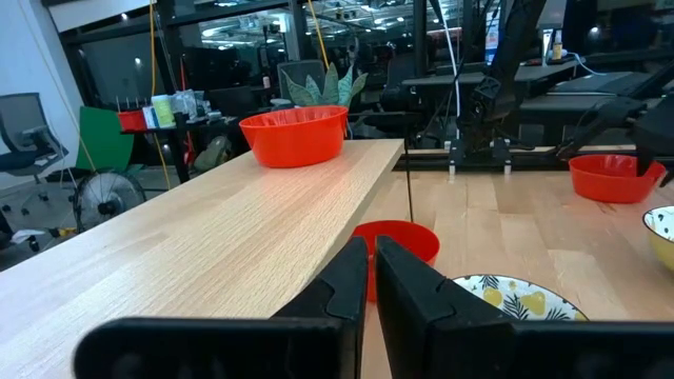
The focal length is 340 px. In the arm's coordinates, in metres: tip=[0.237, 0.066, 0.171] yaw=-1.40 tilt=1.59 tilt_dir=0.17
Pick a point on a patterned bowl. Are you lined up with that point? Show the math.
Patterned bowl: at (520, 298)
Going straight down, the gripper lands at: (378, 364)
Gap right in the picture ≈ 0.134 m
Gap up in the picture ≈ 0.150 m
Picture right, in the arm's axes = (cos(yaw), sin(yaw)) = (cos(-1.40), sin(-1.40)) = (0.170, -0.985)
Picture up, in the arm's axes = (-sin(yaw), cos(yaw)) = (0.985, 0.170)
Move = gap right × picture right + gap up × picture up = 0.134 × (0.170, -0.985) + 0.150 × (0.985, 0.170) = (0.171, -0.106) m
Target = tip + move = (0.237, 0.066) + (0.171, -0.106) = (0.408, -0.040) m
Length of the move = √(0.171² + (-0.106)²) = 0.201 m
Lined up (within 0.02 m)? 0.201 ≥ 0.02, so no
